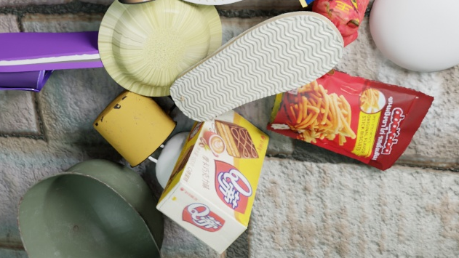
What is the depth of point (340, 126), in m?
0.94
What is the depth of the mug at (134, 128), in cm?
104.9
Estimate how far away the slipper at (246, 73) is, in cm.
92.3
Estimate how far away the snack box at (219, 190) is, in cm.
95.8
